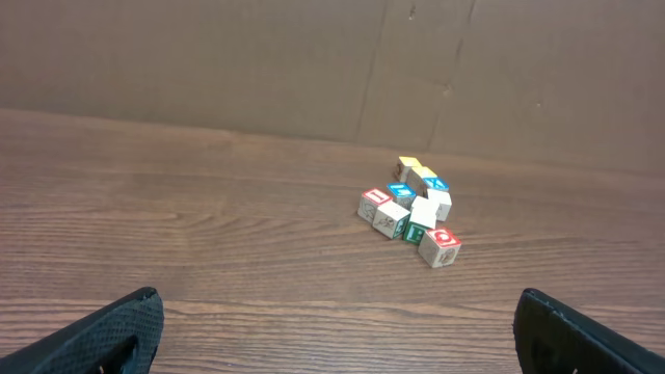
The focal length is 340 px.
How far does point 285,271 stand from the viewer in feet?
1.070

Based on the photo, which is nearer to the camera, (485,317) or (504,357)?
(504,357)

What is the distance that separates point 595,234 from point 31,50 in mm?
887

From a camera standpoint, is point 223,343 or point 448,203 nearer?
point 223,343

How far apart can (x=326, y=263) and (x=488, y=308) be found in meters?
0.164

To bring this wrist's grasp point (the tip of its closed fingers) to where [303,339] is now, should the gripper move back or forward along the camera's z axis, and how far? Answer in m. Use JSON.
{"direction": "forward", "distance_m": 0.172}

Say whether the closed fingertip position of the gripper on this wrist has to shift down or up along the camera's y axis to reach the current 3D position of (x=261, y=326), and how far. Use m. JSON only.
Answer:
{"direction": "down", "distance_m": 0.078}

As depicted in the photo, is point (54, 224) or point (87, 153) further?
point (87, 153)

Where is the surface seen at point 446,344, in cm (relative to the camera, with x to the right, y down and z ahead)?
(9.5, 13.2, 28.4)

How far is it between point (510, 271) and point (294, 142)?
0.382 metres

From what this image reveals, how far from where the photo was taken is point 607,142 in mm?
699

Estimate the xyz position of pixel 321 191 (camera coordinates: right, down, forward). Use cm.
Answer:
(-1.7, 0.5, 46.4)

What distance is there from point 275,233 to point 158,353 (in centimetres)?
28.8

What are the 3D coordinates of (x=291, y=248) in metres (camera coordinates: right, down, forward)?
(-0.045, 0.064, 0.355)

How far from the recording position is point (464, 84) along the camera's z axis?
60.5 centimetres

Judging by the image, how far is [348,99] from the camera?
59.9cm

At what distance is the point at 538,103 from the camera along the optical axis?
639 millimetres

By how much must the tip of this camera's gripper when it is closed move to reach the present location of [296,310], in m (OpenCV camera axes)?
(-0.031, 0.071, 0.195)

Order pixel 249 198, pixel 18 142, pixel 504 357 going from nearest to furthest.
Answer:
pixel 504 357
pixel 249 198
pixel 18 142

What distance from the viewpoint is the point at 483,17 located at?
1.804 feet

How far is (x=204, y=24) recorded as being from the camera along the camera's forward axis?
518 mm

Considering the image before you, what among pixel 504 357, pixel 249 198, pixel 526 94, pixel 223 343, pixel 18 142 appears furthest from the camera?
pixel 526 94

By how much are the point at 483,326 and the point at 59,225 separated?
41.9cm

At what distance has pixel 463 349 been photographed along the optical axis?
0.281 metres

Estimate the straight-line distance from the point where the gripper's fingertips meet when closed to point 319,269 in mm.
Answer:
246

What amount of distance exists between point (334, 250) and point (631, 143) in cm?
73.3

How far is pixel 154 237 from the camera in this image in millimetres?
337
